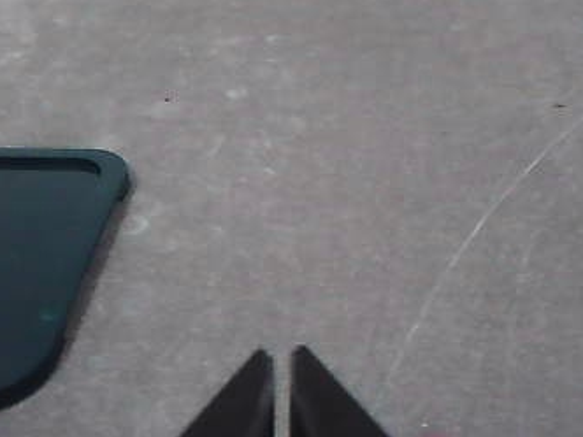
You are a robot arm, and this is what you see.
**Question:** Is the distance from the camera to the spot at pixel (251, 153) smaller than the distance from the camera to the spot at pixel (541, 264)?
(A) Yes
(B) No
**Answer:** (B) No

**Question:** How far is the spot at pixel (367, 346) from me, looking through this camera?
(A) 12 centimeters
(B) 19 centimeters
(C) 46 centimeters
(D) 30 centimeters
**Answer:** (D) 30 centimeters

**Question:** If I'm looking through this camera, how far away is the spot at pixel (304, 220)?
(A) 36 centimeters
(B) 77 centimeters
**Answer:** (A) 36 centimeters

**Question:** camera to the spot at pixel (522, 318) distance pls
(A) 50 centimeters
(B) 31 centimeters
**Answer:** (B) 31 centimeters

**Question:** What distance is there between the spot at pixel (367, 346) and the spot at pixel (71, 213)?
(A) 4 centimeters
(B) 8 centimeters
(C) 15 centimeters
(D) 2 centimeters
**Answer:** (C) 15 centimeters

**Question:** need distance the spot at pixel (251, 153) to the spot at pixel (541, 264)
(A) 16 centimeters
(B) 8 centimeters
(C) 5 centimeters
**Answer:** (A) 16 centimeters

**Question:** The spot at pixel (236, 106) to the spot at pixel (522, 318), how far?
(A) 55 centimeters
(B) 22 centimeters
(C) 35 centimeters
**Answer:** (B) 22 centimeters

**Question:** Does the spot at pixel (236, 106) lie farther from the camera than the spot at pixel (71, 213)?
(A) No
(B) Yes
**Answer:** (B) Yes

